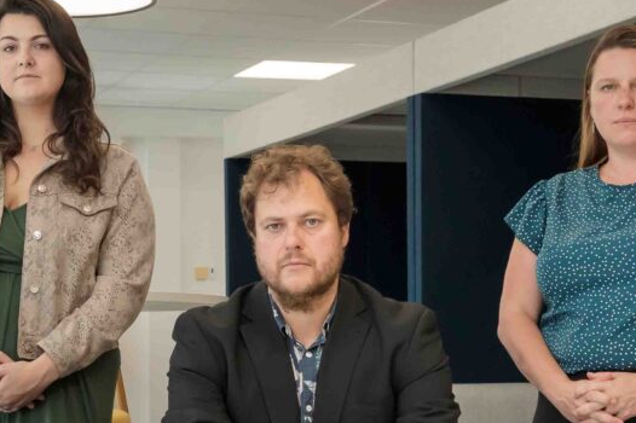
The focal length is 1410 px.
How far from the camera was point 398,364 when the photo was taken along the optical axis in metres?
2.21

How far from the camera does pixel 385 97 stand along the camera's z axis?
5.89 m

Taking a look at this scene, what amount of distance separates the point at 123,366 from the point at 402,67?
2.91 metres

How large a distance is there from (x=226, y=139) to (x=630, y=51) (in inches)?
213

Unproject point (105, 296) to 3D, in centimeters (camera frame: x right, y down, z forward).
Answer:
(-39, 15, 254)

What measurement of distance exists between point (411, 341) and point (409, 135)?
11.5 ft

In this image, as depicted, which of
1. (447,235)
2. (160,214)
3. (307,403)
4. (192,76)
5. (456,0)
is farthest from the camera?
(160,214)

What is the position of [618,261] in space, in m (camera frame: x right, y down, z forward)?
(0.52, 0.09, 2.49)

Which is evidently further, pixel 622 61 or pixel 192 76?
pixel 192 76

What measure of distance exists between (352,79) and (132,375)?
2.60 metres

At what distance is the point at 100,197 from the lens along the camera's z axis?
8.49ft

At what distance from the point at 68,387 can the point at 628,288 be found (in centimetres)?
100

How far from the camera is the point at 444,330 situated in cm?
539

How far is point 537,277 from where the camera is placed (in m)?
2.63

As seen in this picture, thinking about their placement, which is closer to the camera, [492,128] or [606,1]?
[606,1]

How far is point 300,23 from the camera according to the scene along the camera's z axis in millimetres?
9533

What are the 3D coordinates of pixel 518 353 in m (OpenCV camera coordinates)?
(0.37, 0.26, 2.62)

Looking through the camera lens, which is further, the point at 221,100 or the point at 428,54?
the point at 221,100

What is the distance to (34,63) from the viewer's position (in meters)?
2.54

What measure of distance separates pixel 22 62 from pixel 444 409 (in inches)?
39.0

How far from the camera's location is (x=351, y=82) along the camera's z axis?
6.30 m

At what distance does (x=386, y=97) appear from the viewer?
19.3 ft

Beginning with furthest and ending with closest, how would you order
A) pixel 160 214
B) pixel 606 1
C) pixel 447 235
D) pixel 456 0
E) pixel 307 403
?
pixel 160 214
pixel 456 0
pixel 447 235
pixel 606 1
pixel 307 403
